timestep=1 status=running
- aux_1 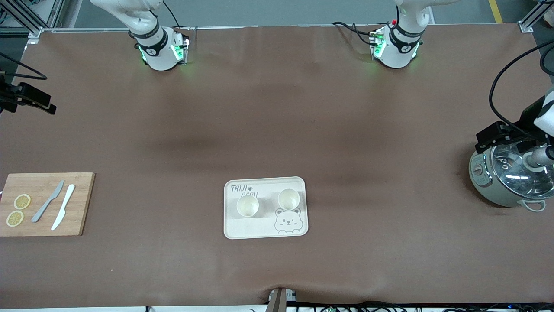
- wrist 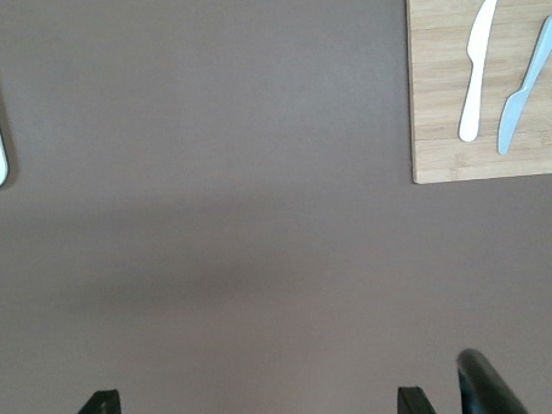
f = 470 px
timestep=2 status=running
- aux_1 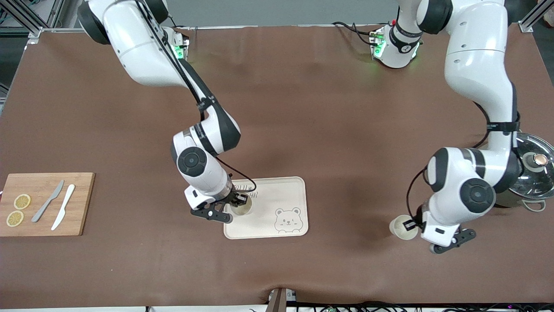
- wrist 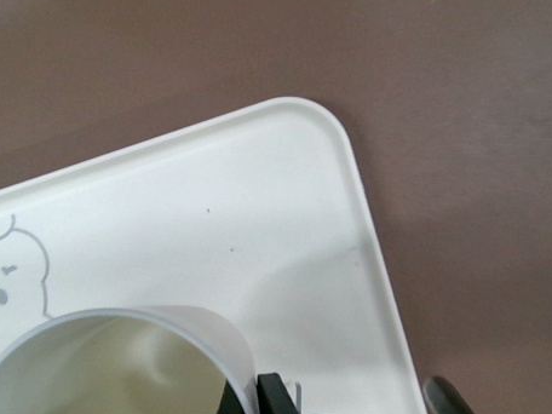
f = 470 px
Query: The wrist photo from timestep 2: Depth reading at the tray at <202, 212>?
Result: 25.7 cm
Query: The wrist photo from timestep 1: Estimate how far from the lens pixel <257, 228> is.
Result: 62.5 cm
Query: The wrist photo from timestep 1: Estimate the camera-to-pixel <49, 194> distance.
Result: 62.6 cm
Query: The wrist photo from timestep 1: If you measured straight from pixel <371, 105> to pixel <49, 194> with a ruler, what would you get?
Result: 43.6 cm
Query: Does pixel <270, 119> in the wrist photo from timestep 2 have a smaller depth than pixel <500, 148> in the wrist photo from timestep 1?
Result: yes
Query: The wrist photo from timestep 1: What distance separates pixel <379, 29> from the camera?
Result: 58.1 cm
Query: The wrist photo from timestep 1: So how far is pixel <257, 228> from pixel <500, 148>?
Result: 32.9 cm
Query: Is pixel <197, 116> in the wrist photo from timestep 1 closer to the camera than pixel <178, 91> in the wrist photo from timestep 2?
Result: no
